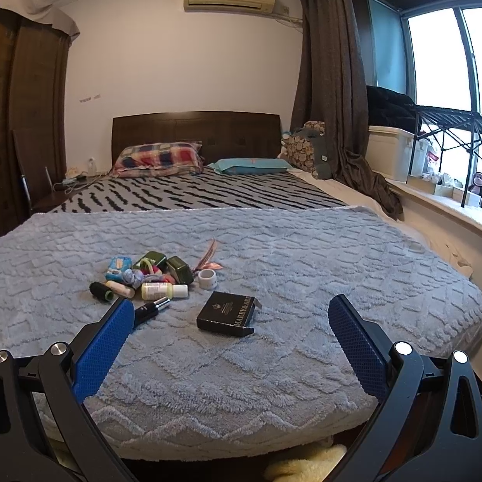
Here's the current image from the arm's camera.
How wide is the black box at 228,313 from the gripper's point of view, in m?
0.075
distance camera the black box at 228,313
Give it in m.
0.330
